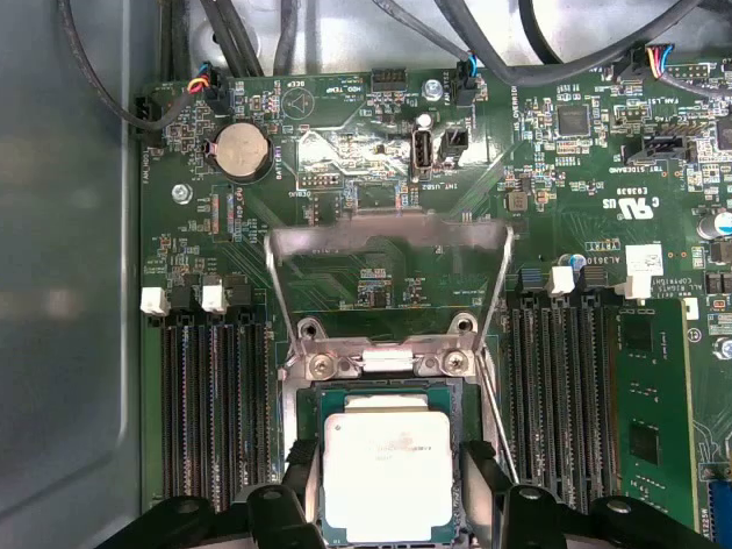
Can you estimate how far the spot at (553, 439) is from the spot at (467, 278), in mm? 64 millimeters
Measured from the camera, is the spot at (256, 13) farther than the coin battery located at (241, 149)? yep
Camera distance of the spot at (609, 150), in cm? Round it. 17 centimeters
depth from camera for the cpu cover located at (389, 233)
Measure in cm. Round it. 17 centimeters
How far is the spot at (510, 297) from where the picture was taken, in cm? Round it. 17 centimeters
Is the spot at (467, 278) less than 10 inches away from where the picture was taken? yep
